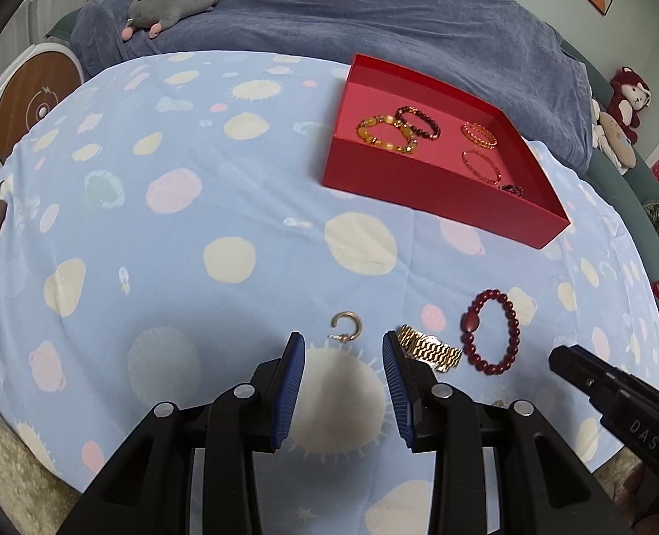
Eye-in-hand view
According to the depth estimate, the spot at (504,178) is 0.293m from the camera.
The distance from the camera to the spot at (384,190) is 0.210m.
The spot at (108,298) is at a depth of 0.137m.
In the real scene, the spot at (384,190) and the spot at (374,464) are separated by 0.190m, point to point.
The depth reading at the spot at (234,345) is 0.144m.
